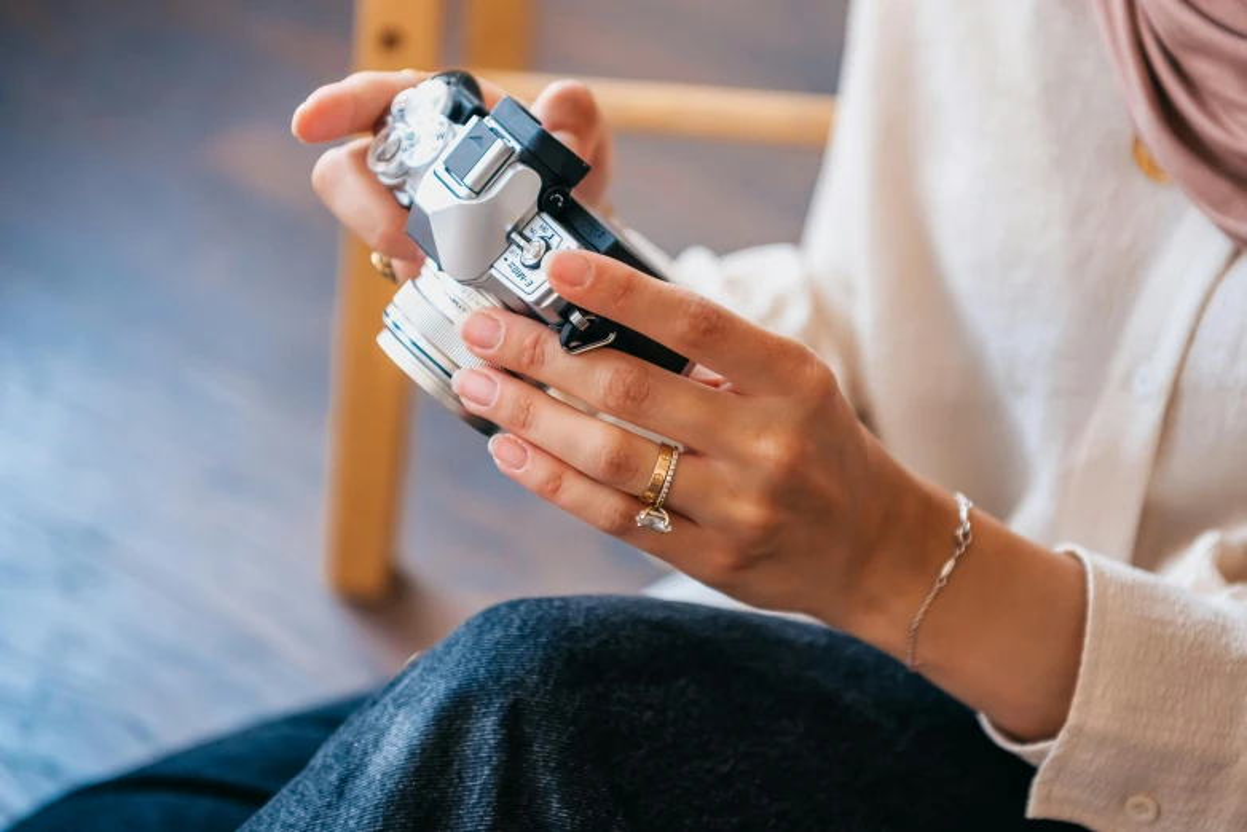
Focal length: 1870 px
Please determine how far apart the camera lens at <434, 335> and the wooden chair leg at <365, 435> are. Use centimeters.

Roughly 41.8 centimeters.

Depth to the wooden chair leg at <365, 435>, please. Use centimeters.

Estimated at 96.9 centimeters.

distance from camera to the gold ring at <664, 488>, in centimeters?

That's 55.1 centimeters.

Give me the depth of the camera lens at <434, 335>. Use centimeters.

Its depth is about 55.9 centimeters.

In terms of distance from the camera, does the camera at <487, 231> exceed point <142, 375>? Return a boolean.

False

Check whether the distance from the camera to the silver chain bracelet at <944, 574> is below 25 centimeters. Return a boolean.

False

